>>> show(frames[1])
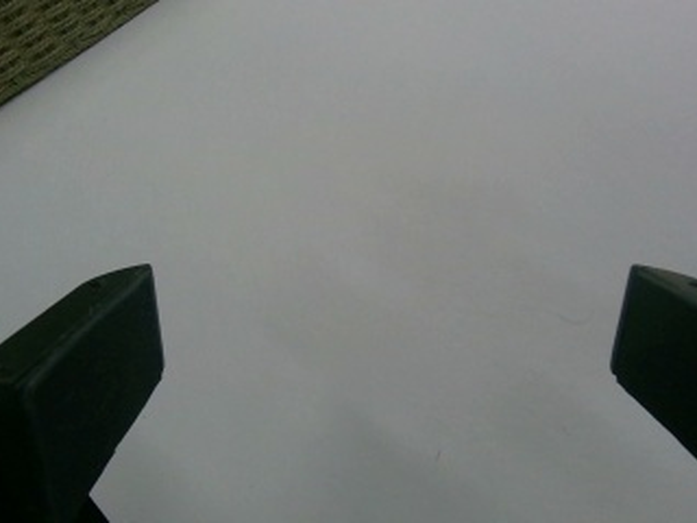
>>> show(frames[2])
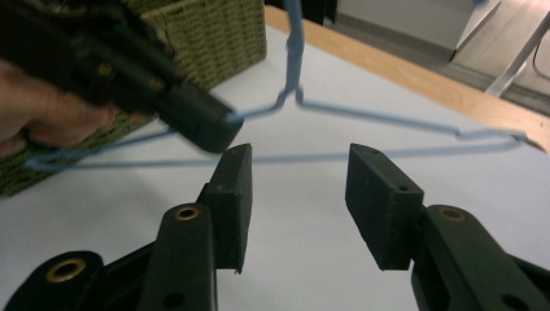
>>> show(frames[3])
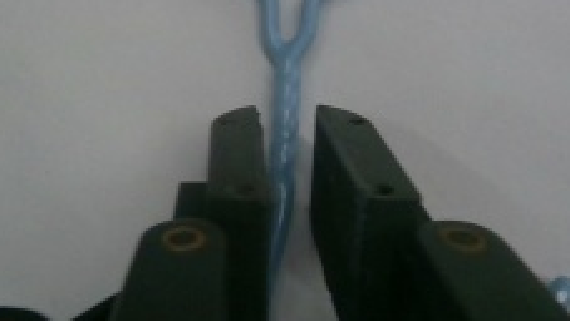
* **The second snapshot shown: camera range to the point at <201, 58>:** 14.5 inches
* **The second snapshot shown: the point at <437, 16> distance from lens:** 58.3 inches
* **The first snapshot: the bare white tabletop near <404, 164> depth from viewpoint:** 10.4 inches
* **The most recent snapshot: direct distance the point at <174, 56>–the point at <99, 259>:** 1.9 inches
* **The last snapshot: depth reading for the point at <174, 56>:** 4.8 inches
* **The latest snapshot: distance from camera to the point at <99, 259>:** 4.2 inches
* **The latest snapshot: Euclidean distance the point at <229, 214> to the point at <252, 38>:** 2.5 inches
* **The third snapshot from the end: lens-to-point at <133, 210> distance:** 11.0 inches
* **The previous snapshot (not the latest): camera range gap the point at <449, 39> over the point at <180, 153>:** 46.0 inches
